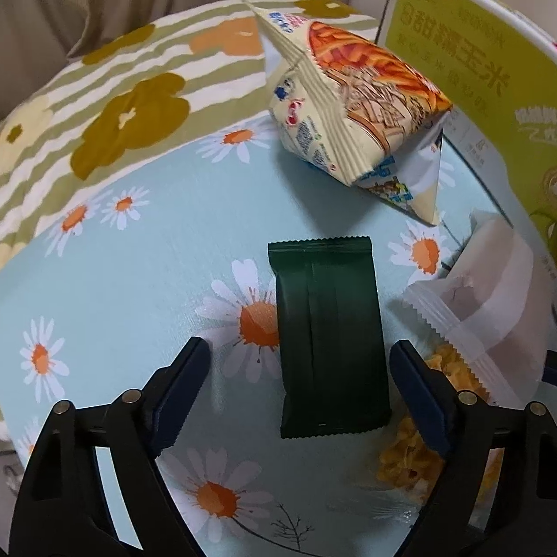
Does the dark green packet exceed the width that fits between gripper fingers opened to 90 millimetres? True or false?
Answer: false
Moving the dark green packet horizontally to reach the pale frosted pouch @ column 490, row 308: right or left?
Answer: right
